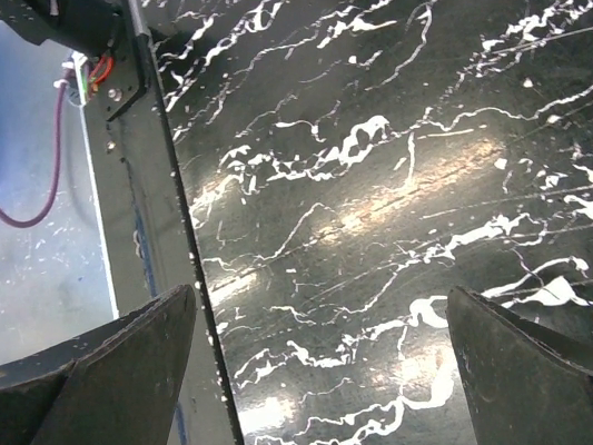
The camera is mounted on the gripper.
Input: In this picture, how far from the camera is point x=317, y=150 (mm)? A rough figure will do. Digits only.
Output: 332
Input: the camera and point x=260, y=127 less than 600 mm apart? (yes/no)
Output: yes
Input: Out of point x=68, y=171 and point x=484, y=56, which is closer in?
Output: point x=484, y=56
